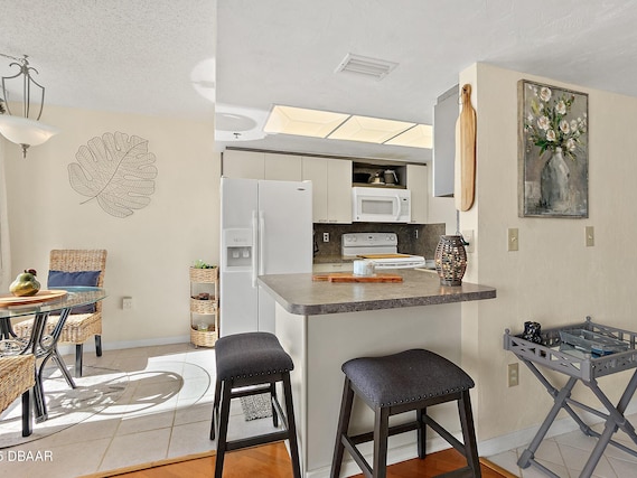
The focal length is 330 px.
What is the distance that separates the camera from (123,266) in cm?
344

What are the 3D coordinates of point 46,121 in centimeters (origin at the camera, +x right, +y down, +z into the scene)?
(-260, -112, 321)

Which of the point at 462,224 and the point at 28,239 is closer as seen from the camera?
the point at 462,224

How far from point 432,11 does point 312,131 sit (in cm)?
179

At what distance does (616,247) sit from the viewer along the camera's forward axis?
82.2 inches

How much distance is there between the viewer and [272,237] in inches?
124

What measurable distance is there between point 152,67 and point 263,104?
922 millimetres

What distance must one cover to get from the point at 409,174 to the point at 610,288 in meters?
2.41

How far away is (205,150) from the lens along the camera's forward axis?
368 cm

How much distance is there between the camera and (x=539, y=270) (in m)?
1.89

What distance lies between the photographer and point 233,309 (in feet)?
9.91

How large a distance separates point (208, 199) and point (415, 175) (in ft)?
8.12

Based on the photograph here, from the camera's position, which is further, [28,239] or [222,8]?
[28,239]

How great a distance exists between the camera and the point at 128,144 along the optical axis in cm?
342

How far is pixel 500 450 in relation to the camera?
70.5 inches

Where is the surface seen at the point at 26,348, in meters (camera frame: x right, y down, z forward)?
(-1.80, 0.68, 2.07)

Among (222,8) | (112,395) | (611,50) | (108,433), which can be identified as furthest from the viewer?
(112,395)

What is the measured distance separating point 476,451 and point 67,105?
4155mm

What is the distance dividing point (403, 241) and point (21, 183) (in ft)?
13.6

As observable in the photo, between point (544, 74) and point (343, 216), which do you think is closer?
point (544, 74)

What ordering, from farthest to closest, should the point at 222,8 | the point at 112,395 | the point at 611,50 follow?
the point at 112,395
the point at 611,50
the point at 222,8

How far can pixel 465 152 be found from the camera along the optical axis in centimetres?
175

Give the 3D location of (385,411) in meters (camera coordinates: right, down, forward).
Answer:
(0.25, 0.64, 1.24)
